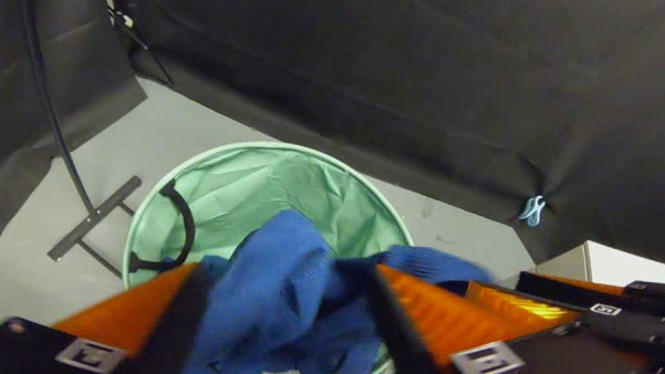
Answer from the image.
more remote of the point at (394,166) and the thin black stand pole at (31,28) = The point at (394,166).
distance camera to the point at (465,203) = 1.168 m.
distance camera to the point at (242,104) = 0.938 m.
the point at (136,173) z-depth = 0.813 m.
